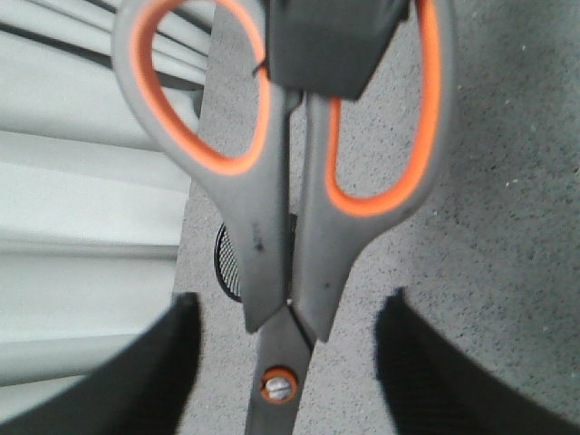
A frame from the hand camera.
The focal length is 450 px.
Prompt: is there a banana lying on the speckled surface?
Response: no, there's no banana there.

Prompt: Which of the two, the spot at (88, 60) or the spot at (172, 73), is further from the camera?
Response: the spot at (172, 73)

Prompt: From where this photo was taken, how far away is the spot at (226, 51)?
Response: about 616 millimetres

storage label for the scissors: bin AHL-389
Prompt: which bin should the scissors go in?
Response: bin AHL-389

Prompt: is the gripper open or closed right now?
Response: it looks open, with the blurry tips at the bottom spread apart.

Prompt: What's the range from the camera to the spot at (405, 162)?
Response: about 401 millimetres

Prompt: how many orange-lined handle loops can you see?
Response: there are two of them.

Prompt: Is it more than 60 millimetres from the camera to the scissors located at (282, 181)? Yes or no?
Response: yes

